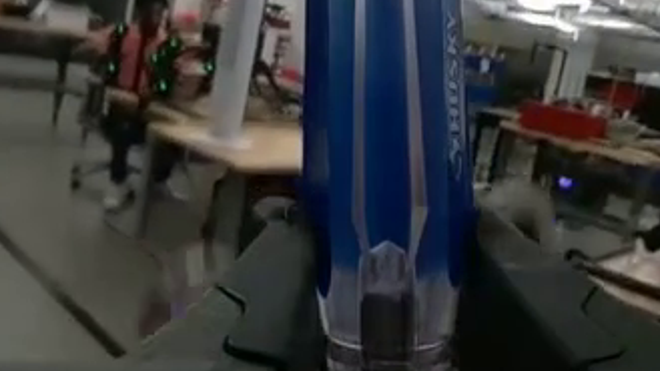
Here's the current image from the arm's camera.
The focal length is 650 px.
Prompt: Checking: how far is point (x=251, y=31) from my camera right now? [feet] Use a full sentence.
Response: The depth at point (x=251, y=31) is 10.1 feet.

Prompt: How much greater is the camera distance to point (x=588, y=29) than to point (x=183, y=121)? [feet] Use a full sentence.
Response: Point (x=588, y=29) is more remote from the camera than point (x=183, y=121) by 5.6 feet.

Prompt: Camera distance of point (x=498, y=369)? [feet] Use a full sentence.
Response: Along the camera's viewing axis, point (x=498, y=369) is 0.3 feet out.

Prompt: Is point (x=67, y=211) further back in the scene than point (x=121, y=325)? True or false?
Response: true

